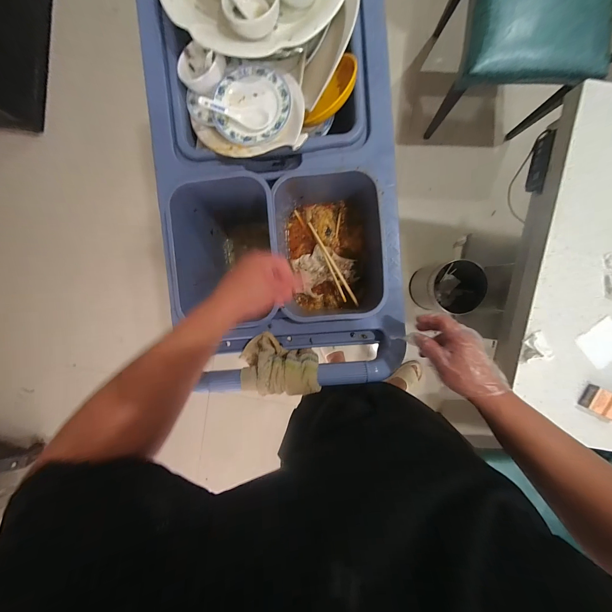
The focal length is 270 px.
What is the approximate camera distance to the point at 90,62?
1.326m

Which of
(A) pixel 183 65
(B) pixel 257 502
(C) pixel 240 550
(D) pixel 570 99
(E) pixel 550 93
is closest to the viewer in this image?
(C) pixel 240 550

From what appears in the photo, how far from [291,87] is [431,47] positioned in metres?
1.206

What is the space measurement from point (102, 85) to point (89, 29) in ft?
0.677

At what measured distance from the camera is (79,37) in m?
1.264

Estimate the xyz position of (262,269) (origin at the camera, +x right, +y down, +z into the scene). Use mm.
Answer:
(-56, -47, 346)

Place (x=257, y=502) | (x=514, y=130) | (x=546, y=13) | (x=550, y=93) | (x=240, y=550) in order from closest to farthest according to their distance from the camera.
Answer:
(x=240, y=550), (x=257, y=502), (x=546, y=13), (x=550, y=93), (x=514, y=130)

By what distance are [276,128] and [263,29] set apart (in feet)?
0.556

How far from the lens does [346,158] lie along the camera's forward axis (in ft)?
1.711

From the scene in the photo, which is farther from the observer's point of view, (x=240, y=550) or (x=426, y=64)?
(x=426, y=64)

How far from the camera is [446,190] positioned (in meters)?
1.433

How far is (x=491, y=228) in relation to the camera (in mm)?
1388

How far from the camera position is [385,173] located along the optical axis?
0.502 meters

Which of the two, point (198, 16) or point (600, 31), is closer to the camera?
point (198, 16)

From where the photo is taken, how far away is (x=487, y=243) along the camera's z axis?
1.304 meters

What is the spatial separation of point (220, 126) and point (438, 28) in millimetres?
1296

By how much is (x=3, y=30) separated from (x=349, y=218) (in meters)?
1.785

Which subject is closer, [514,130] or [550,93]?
[550,93]

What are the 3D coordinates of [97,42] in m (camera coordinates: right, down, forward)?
(-1.017, -1.286, 1.296)

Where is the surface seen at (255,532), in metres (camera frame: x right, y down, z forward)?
(-0.079, 0.356, 0.418)

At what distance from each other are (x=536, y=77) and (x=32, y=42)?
2066 mm

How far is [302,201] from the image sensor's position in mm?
593

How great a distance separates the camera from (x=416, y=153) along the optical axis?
54.79 inches
